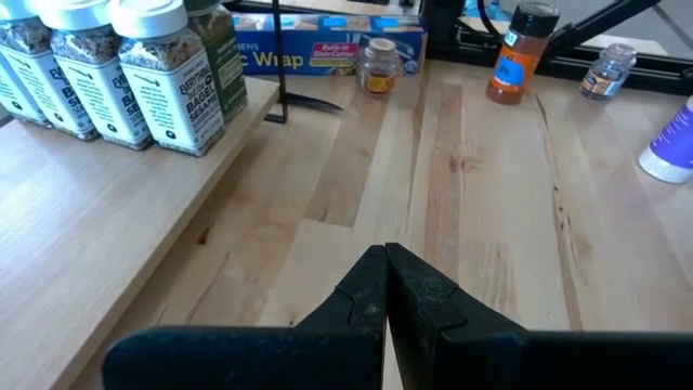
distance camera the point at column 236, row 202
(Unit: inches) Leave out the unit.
12
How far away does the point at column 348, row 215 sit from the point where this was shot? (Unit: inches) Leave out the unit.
12
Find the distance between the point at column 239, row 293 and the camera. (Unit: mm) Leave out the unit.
250
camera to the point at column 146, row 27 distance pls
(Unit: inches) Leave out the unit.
8
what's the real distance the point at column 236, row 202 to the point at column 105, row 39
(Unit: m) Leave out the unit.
0.15
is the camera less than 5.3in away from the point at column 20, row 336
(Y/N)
N.
